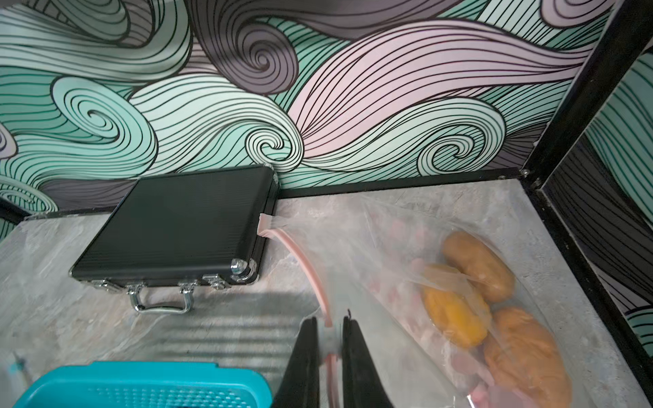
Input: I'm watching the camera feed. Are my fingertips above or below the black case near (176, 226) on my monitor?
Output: below
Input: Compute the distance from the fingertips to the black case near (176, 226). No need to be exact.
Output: 0.39 m
